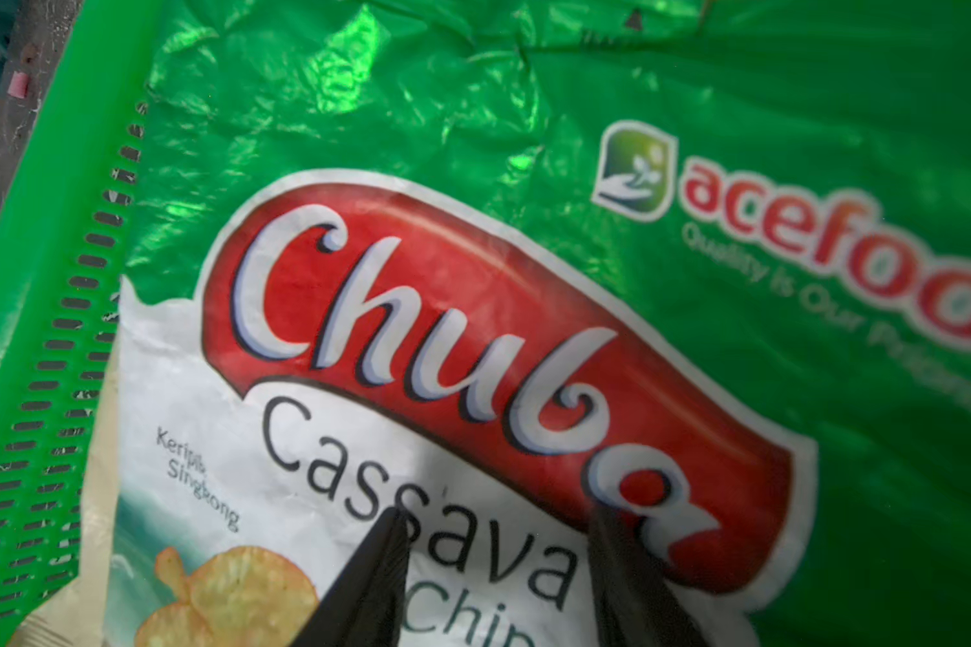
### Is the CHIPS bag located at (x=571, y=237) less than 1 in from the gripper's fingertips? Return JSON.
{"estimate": false}

